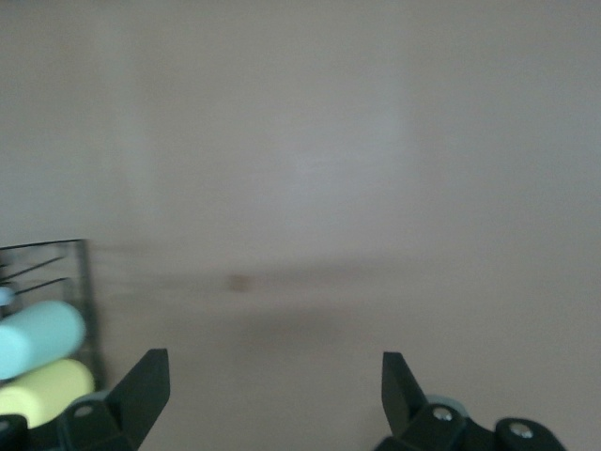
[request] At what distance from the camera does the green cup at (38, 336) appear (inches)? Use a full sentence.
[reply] Along the camera's viewing axis, the green cup at (38, 336) is 15.3 in out.
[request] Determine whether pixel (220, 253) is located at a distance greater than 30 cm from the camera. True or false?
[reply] true
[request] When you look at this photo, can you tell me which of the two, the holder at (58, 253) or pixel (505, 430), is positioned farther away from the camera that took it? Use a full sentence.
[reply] When the holder at (58, 253) and pixel (505, 430) are compared by camera distance, the farther is the holder at (58, 253).
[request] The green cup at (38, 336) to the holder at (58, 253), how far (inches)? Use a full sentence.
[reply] As the crow flies, the green cup at (38, 336) to the holder at (58, 253) is 6.5 in.
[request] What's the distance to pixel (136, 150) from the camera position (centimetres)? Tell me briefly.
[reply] Measured from the camera, pixel (136, 150) is 50.5 cm away.
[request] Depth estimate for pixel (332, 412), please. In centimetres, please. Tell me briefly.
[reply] From the lens, pixel (332, 412) is about 52.0 cm away.
